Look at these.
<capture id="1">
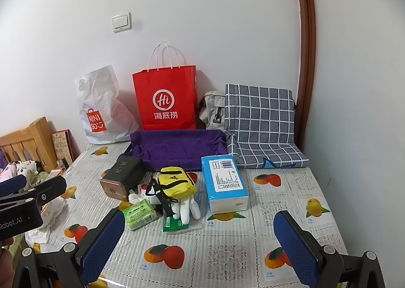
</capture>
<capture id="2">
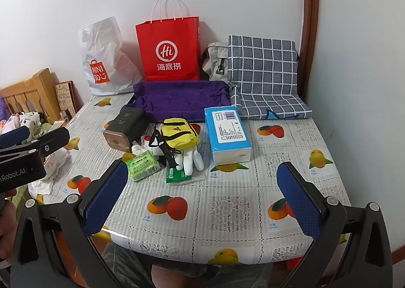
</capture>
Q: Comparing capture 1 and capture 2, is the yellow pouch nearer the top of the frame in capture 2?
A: yes
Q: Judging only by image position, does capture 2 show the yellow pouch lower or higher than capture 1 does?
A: higher
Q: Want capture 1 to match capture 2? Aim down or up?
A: down
